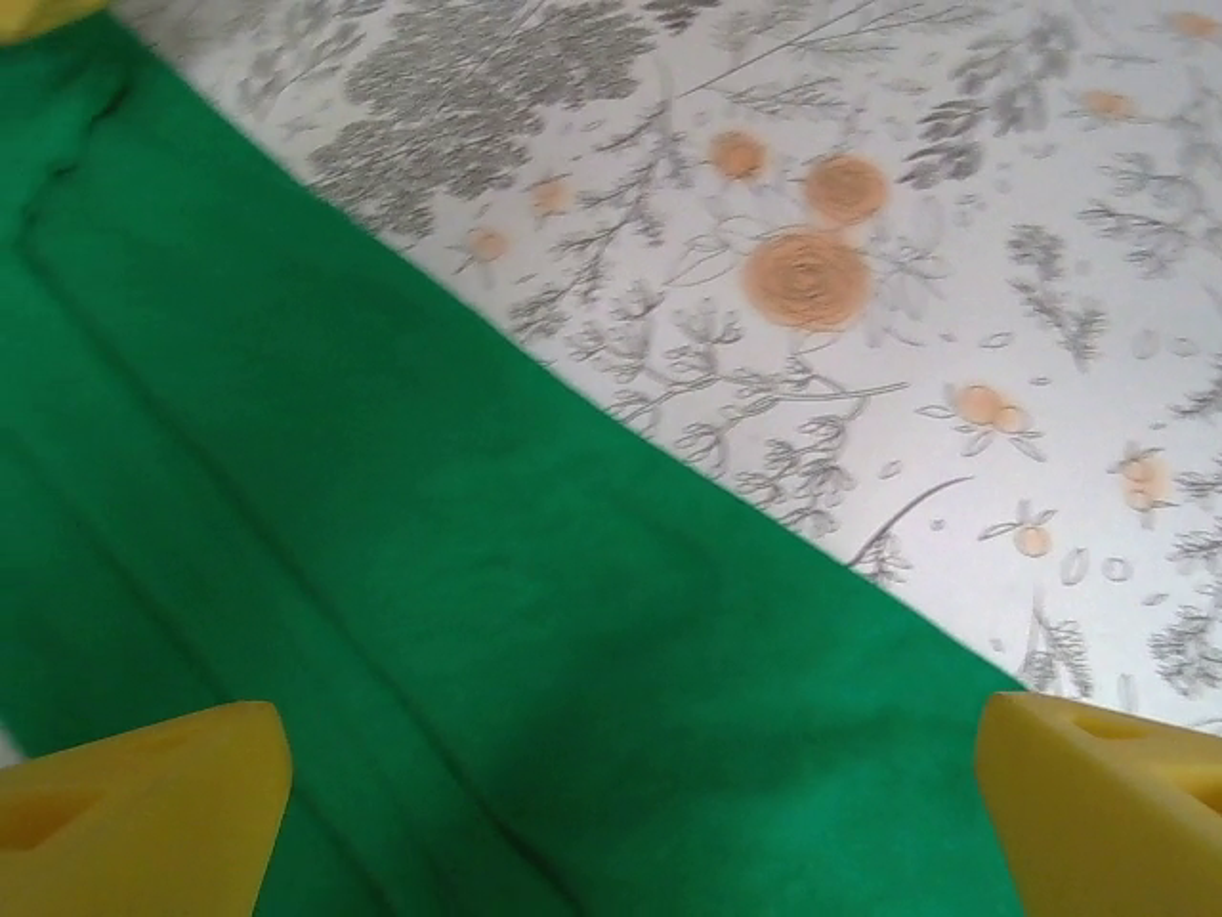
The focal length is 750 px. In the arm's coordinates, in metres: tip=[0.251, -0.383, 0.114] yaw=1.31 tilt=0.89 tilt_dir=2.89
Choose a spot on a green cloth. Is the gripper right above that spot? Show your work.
Green cloth: at (566, 682)
Spot straight below the gripper: (637, 767)
Gap right in the image ≈ -0.018 m
Gap up in the image ≈ 0.019 m
Image right, in the arm's axes = (cos(yaw), sin(yaw)) = (cos(1.31), sin(1.31)) = (0.258, 0.966)
Image up, in the arm's axes = (-sin(yaw), cos(yaw)) = (-0.966, 0.258)
Move = gap right · image right + gap up · image up = -0.018 · (0.258, 0.966) + 0.019 · (-0.966, 0.258) = (-0.023, -0.012) m
Goal = tip + move = (0.251, -0.383) + (-0.023, -0.012) = (0.228, -0.395) m
Distance to move = √((-0.023)² + (-0.012)²) = 0.026 m
Lined up (within 0.02 m)? 0.026 ≥ 0.02, so no
